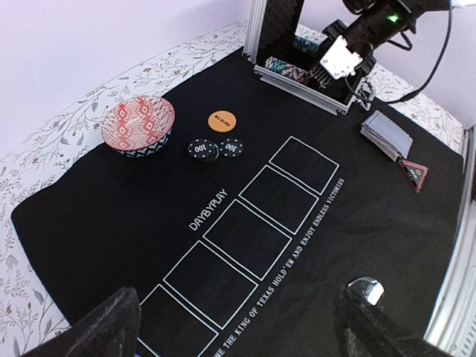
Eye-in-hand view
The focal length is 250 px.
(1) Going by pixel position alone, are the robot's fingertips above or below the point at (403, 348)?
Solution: above
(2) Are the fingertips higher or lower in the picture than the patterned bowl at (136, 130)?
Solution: lower
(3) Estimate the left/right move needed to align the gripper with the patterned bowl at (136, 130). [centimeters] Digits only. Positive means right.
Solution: -17.0
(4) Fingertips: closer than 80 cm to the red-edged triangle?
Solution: yep
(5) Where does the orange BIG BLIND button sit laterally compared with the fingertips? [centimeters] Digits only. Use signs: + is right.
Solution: -2.6
